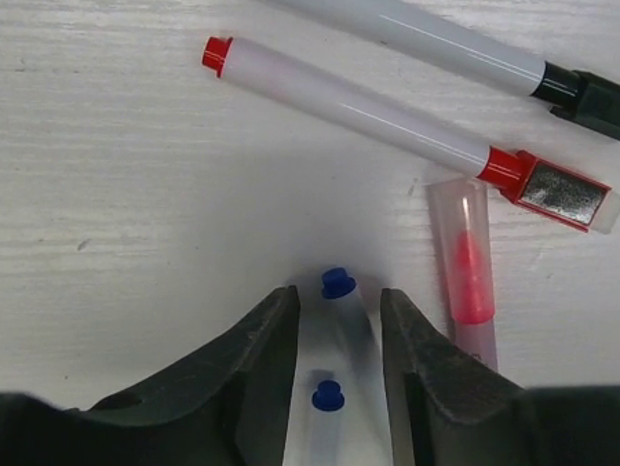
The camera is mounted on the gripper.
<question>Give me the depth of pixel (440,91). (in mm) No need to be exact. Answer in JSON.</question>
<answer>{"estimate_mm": 131}</answer>
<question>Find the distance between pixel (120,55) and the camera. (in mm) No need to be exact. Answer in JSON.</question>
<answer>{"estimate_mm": 128}</answer>
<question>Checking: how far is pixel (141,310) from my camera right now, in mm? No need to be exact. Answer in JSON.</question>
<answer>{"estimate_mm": 152}</answer>
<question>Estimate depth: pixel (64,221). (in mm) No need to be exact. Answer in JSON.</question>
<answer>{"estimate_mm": 142}</answer>
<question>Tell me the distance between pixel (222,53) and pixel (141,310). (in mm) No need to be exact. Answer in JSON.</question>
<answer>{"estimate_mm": 73}</answer>
